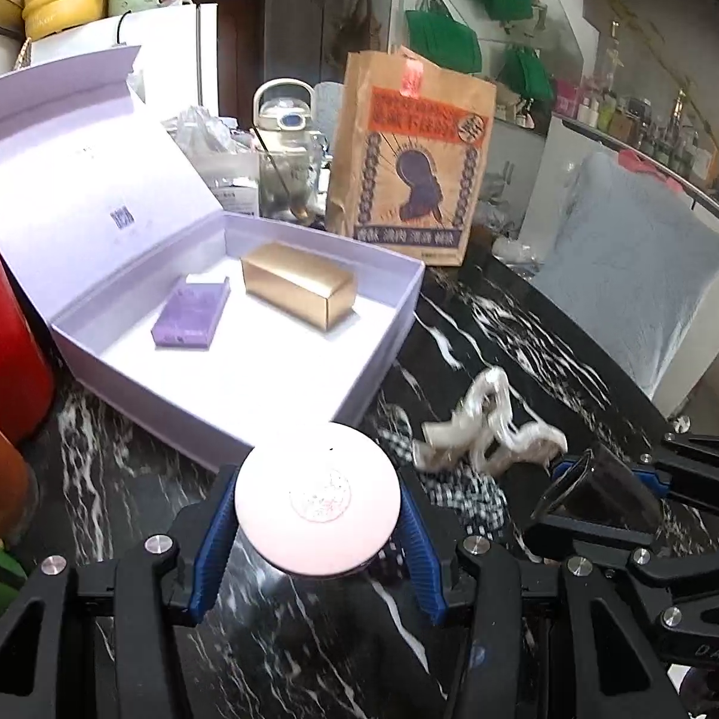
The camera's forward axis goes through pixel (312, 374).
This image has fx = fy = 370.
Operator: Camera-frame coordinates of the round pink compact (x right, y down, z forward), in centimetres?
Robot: (0.2, 3.3, 10.4)
